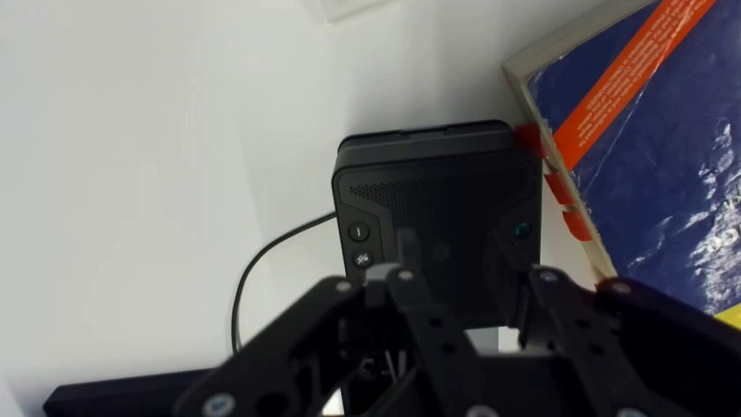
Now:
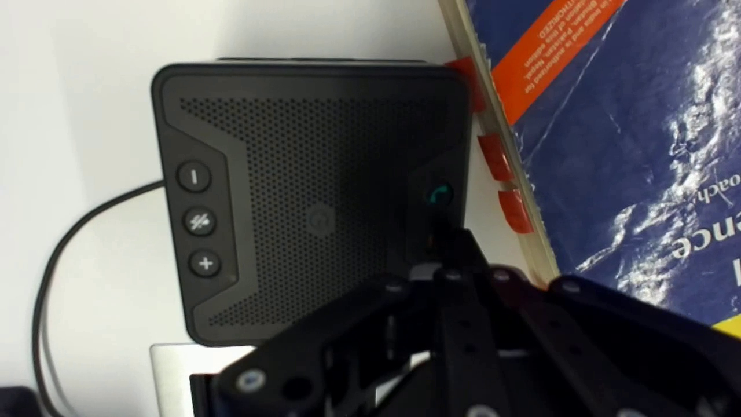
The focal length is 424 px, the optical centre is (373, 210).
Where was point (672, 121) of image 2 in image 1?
[697, 154]
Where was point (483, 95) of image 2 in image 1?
[547, 149]
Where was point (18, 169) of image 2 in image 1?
[219, 222]
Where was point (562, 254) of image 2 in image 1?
[616, 256]
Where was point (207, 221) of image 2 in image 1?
[367, 258]
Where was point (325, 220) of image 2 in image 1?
[444, 251]
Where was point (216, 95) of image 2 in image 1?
[372, 182]
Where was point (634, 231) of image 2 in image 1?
[673, 235]
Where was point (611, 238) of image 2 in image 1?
[655, 241]
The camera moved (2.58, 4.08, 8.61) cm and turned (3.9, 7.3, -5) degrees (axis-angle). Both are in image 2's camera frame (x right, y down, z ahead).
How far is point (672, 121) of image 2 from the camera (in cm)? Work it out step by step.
Same point in image 1: (697, 154)
Lens distortion: small
With the camera's turn undone = (697, 154) rotated by (-3.9, -7.3, 5) degrees = (620, 210)
Disparity in y = 210 - 121 = 89 px
Pixels from centre = 210 - 210 = 0 px
Depth = (focal length * move down - pixels from centre * move ahead) / disparity = (424 * 4.08 - 0 * 8.61) / 89 = (1729.92 - 0) / 89 = 1729.92 / 89 = 19.4 cm
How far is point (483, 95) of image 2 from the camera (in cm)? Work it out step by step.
Same point in image 1: (547, 149)
Lens distortion: small
With the camera's turn undone = (547, 149) rotated by (-3.9, -7.3, 5) degrees = (489, 193)
Disparity in y = 193 - 95 = 98 px
Pixels from centre = 193 - 210 = -17 px
Depth = (focal length * move down - pixels from centre * move ahead) / disparity = (424 * 4.08 - (-17) * 8.61) / 98 = (1729.92 - (-146.37)) / 98 = 1876.29 / 98 = 19.1 cm
